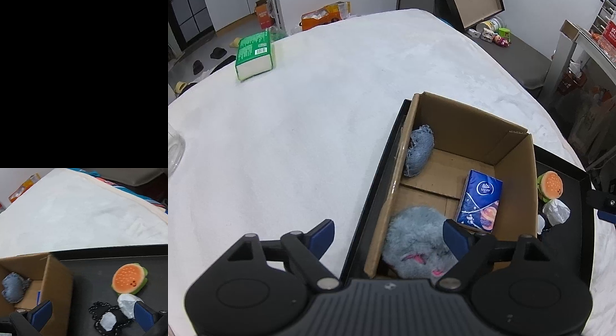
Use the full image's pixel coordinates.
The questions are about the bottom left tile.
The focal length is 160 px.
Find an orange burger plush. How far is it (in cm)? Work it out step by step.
Pixel: (130, 278)
Edges: (112, 280), (146, 277)
Span in the image = sqrt((146 - 112)^2 + (280 - 277)^2) = 34 px
Physical span ≈ 5.8 cm
Depth = focal length * physical span / span in the image = 160 * 5.8 / 34 = 27.3 cm
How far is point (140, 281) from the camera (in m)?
0.245
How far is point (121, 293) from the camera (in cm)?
25.2
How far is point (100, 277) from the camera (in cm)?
30.6
